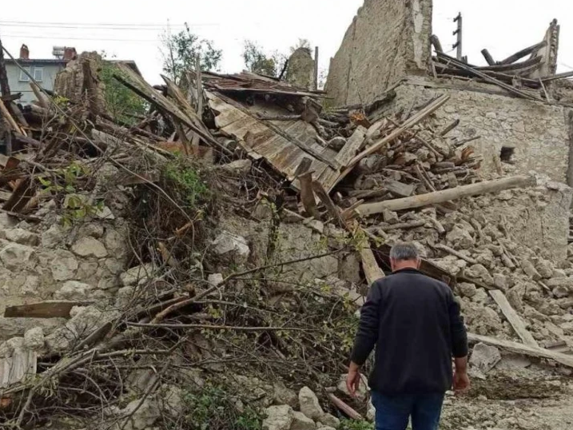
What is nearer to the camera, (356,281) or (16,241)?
(16,241)

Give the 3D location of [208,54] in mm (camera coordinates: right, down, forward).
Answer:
(-2881, -5958, 21264)

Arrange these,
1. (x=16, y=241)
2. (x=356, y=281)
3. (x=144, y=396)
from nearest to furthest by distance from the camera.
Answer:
(x=144, y=396), (x=16, y=241), (x=356, y=281)

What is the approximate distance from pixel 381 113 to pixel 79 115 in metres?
6.79

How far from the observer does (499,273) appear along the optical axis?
698 cm

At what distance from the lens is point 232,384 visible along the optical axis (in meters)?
4.40

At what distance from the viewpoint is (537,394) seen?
5.58m

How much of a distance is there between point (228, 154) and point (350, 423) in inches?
153

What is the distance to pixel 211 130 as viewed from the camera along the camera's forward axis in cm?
799

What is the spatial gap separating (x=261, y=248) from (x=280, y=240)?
24 cm

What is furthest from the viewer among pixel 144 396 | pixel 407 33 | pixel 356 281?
pixel 407 33

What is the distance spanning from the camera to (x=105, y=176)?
17.6 ft

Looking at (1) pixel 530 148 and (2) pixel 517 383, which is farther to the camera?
(1) pixel 530 148

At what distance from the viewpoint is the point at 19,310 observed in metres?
4.55

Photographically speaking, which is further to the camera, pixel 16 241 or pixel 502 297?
pixel 502 297

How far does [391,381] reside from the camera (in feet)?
10.5

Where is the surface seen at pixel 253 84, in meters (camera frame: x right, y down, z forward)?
(-0.61, -2.42, 10.58)

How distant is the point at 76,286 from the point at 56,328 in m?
0.41

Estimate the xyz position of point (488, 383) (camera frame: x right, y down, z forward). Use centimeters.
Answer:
(200, 166, 561)

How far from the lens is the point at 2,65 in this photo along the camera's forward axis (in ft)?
23.5

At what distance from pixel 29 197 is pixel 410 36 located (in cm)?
836

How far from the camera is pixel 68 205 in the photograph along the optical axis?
5043 mm

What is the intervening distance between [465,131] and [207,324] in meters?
8.54
